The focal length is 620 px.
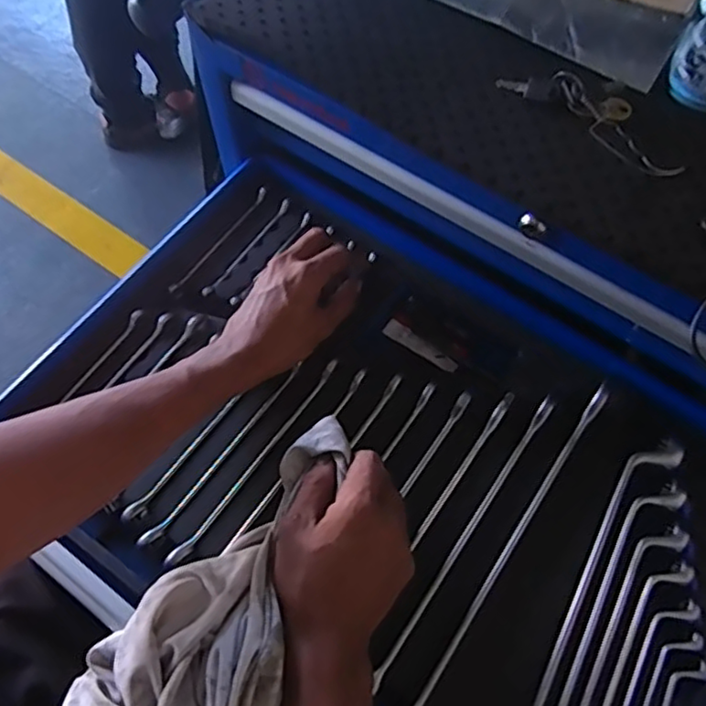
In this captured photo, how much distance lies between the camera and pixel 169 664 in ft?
1.281

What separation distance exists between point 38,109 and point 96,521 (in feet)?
5.684

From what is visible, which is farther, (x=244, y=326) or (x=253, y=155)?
(x=253, y=155)

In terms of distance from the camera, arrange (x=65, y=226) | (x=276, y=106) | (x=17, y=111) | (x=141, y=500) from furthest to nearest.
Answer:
(x=17, y=111) > (x=65, y=226) > (x=276, y=106) > (x=141, y=500)

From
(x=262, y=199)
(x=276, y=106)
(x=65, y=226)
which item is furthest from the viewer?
(x=65, y=226)

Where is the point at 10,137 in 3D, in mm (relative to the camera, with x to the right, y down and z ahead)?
(-1017, -639, 1847)

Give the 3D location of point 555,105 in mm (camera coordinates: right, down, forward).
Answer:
(156, -191, 480)

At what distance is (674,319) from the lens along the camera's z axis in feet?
1.492

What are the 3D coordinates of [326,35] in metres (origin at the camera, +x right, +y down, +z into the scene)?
(-0.021, -0.256, 0.502)

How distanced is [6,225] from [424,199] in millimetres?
1436

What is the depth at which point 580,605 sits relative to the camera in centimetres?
47.3

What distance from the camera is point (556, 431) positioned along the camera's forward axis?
52.8 centimetres

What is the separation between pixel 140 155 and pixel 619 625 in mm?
1636

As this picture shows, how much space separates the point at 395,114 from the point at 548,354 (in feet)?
0.847

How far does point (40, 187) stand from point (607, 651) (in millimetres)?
1697

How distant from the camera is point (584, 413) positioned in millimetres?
519

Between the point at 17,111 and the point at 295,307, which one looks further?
the point at 17,111

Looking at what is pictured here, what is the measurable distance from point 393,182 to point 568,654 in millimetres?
397

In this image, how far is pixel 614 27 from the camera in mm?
502

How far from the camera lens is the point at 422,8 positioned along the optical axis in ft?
1.730

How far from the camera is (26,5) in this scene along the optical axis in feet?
6.621

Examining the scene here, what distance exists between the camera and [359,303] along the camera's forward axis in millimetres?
608

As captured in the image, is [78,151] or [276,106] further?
[78,151]
